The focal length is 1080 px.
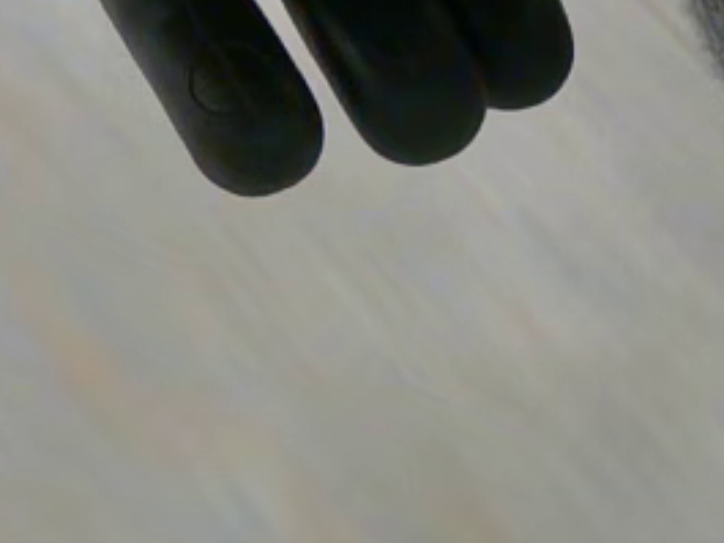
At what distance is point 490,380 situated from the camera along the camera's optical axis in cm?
51.4

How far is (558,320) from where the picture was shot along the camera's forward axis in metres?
0.51

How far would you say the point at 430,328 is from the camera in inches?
20.68

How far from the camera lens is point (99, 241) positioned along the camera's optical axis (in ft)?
1.87

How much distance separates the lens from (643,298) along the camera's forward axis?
50.8 centimetres

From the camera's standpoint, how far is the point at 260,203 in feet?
1.83

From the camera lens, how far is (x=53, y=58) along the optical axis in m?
0.60

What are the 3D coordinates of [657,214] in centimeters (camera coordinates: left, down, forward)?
(-14.5, -2.8, 51.6)

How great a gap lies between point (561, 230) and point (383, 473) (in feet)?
0.47

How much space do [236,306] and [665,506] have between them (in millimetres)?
227

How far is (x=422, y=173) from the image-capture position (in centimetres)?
54.4

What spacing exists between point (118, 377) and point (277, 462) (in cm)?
9.0

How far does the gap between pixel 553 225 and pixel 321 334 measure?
12.5cm

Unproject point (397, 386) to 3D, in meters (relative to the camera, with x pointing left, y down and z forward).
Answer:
(-0.018, 0.054, 0.522)

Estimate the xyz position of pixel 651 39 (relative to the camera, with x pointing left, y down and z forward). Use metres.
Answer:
(-0.150, -0.121, 0.537)

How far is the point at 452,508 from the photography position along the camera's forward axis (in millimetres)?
504

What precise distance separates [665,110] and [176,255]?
257 millimetres

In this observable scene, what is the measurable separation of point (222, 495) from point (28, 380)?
0.374ft
